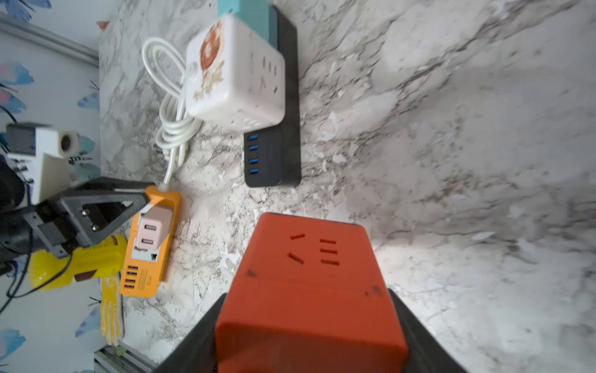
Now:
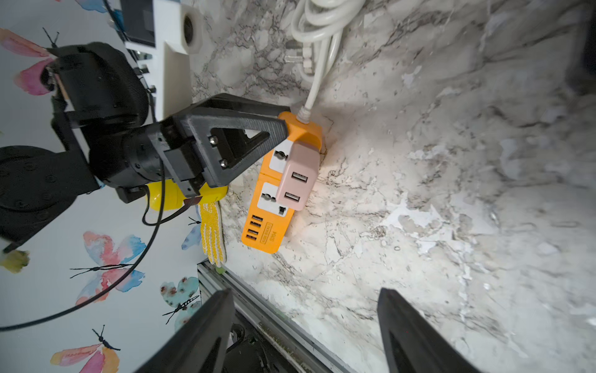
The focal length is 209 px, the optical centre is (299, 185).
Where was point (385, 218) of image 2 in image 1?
[219, 262]
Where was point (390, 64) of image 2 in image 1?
[214, 169]
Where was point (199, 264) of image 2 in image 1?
[98, 352]
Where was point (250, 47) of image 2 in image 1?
[146, 147]
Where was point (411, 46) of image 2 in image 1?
[220, 160]
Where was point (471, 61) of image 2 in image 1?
[240, 171]
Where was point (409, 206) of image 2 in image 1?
[228, 251]
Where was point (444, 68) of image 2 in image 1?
[232, 173]
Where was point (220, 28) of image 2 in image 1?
[127, 130]
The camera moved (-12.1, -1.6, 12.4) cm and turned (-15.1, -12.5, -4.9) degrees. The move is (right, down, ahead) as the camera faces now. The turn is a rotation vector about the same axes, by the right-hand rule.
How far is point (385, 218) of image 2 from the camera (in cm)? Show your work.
Same point in image 1: (219, 262)
Lens distortion: small
Corrected for the turn = (219, 262) rotated by (15.1, 12.5, 4.9) degrees = (268, 197)
Parallax in x = 268 − 385 = -117 px
Pixels from centre = 268 − 299 = -31 px
Depth = (focal length × move right − pixels from centre × move ahead) ÷ parallax = (209 × (-12.1) − (-31) × 12.4) ÷ (-117) = (-2528.9 − (-384.4)) ÷ (-117) = -2144.5 ÷ (-117) = 18.3 cm
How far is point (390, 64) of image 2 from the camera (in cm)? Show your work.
Same point in image 1: (214, 169)
Lens distortion: small, but non-square pixels can throw off triangulation
Depth by eye ≈ 16.5 cm
